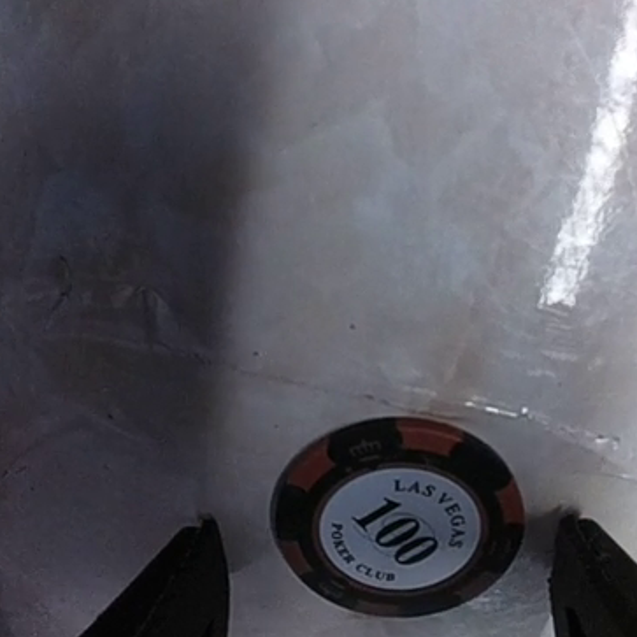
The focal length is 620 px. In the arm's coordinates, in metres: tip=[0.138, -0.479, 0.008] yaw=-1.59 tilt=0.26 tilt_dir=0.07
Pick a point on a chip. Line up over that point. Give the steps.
Chip: at (399, 515)
Going straight down, the gripper lands at: (386, 552)
Error right in the image ≈ 0.002 m
Error up in the image ≈ 0.008 m
Image right, in the arm's axes = (cos(yaw), sin(yaw)) = (cos(-1.59), sin(-1.59)) = (-0.019, -1.000)
Image up, in the arm's axes = (-sin(yaw), cos(yaw)) = (1.000, -0.019)
Move = error right × image right + error up × image up = 0.002 × (-0.019, -1.000) + 0.008 × (1.000, -0.019) = (0.008, -0.002) m
Target = tip + move = (0.138, -0.479) + (0.008, -0.002) = (0.146, -0.481) m
Distance to move = √(0.008² + (-0.002)²) = 0.008 m
Lined up to begin with (within 0.02 m)? 0.008 < 0.02, so yes
